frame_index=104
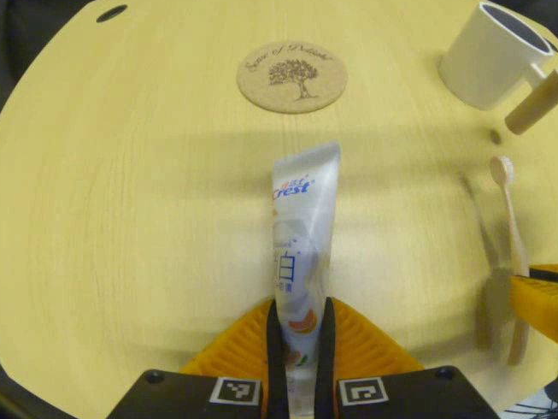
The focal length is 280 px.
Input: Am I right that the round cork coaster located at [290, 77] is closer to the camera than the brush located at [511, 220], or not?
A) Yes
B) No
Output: B
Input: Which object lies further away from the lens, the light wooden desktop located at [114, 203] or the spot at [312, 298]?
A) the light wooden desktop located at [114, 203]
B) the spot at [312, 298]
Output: A
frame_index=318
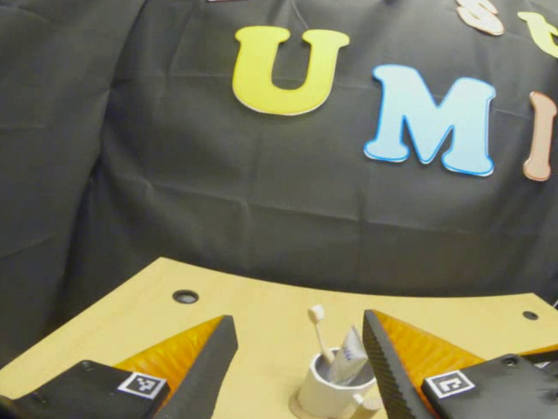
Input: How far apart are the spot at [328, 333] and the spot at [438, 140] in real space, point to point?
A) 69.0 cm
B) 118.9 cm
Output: A
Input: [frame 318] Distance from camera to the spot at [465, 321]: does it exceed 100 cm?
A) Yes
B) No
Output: B
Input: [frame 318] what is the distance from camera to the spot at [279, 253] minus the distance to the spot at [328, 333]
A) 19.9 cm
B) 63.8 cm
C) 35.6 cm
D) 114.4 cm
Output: C
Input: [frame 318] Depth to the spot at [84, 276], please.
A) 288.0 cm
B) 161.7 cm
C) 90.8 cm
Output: C
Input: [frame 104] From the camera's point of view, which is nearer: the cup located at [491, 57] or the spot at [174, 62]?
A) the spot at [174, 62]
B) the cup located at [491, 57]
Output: B
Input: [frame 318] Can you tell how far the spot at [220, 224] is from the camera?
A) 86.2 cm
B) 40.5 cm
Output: A
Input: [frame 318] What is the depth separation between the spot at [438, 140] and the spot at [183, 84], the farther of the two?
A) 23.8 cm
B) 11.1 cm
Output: B
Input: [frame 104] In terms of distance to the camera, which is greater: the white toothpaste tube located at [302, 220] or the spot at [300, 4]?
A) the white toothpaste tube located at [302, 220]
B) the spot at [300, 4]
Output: B
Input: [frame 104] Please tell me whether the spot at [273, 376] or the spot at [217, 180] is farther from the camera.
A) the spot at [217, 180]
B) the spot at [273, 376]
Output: A
